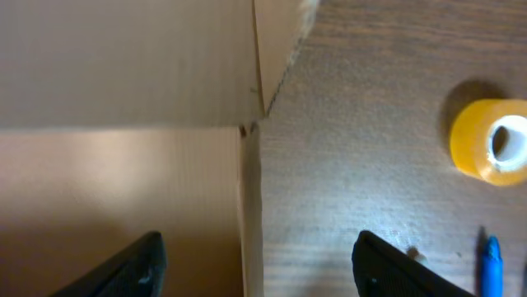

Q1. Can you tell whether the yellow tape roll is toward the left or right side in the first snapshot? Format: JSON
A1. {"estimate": "right"}

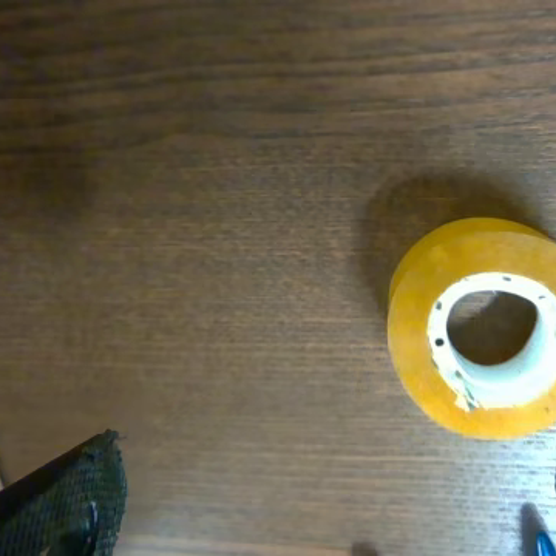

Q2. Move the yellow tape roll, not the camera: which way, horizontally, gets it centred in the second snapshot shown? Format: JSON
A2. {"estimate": "left"}

